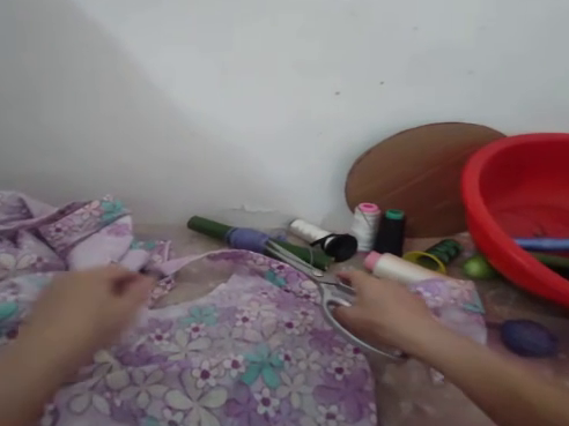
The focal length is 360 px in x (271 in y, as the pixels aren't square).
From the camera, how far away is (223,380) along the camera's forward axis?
36.7 cm

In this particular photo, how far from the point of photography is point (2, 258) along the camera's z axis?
0.391 meters

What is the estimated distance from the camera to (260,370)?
0.401 metres

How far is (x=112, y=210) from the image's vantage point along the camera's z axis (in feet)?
1.819

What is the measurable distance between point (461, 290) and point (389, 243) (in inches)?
6.02

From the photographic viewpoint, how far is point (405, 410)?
41.1cm

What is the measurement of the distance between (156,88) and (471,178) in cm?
51.5

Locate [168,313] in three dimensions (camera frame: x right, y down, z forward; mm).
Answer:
(-153, 171, 489)

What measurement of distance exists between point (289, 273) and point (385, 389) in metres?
0.198

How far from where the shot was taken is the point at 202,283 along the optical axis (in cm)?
55.7

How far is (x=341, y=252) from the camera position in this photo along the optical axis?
65.1 centimetres

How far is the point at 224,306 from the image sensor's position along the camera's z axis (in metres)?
0.499

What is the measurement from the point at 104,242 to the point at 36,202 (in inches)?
6.98

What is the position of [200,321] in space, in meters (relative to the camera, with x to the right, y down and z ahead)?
(-0.108, 0.176, 0.475)

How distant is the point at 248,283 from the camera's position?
0.560 m

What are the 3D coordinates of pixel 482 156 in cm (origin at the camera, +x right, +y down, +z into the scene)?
(26.2, -10.6, 52.5)
